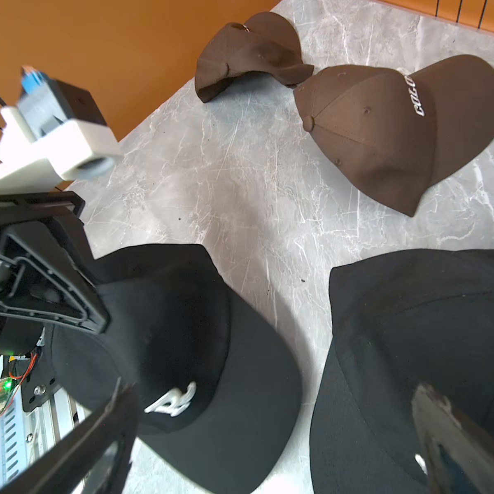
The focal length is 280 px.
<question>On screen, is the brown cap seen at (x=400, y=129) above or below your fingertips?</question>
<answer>The brown cap seen at (x=400, y=129) appears above the fingertips in the image.</answer>
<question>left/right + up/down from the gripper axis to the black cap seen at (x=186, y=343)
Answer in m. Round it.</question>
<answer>Aligning the claw with the black cap seen at (x=186, y=343) in the gripper's own frame takes 0.08 m to the left and 0.10 m down.</answer>
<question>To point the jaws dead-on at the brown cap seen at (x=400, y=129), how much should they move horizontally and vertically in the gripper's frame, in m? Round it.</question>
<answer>Move the gripper 0.13 m to the right and 0.06 m up.</answer>
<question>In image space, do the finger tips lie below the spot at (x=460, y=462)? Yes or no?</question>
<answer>No.</answer>
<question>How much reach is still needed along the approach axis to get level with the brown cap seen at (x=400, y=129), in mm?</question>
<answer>About 240 mm, forward only.</answer>
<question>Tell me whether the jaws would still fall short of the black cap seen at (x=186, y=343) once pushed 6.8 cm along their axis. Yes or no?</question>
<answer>Yes.</answer>
